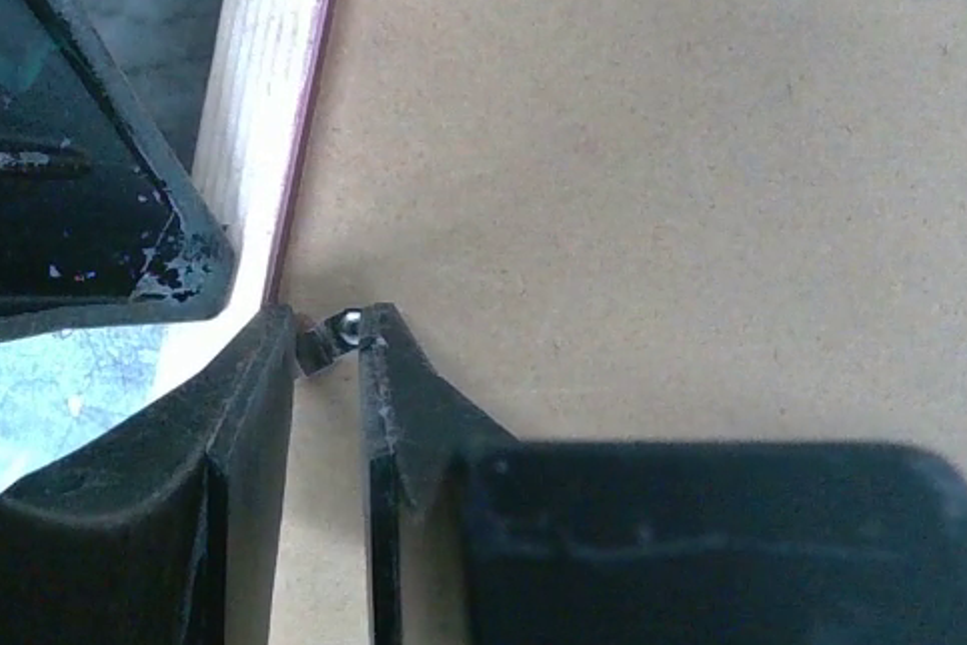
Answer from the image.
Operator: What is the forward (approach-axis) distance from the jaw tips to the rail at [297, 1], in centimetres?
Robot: 3.7 cm.
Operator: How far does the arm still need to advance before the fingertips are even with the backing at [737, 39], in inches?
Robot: 1.4 in.
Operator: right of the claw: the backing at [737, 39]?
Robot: Yes.
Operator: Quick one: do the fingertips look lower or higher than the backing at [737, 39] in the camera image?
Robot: Lower.
